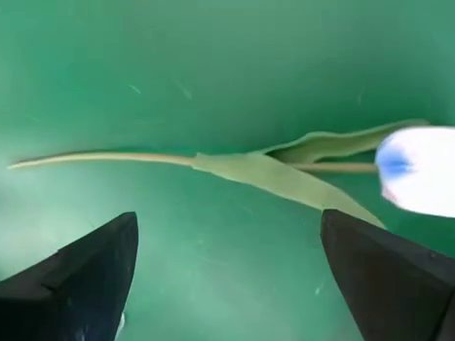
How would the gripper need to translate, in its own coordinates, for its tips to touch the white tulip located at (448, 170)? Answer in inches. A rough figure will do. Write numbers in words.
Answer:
right three inches / up one inch / forward one inch
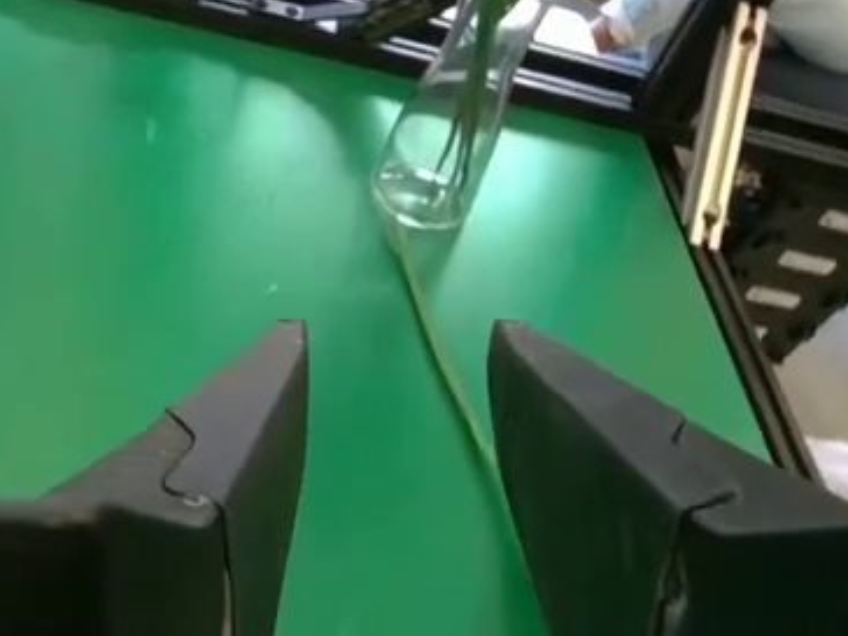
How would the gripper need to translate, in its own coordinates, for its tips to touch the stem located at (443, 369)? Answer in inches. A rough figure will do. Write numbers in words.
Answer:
right two inches / down five inches / forward eight inches
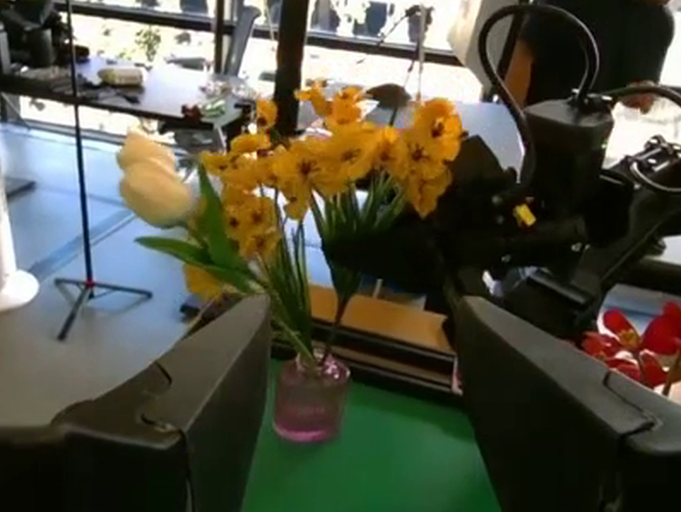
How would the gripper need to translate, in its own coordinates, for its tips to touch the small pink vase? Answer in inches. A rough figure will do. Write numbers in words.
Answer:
left one inch / down ten inches / forward thirteen inches
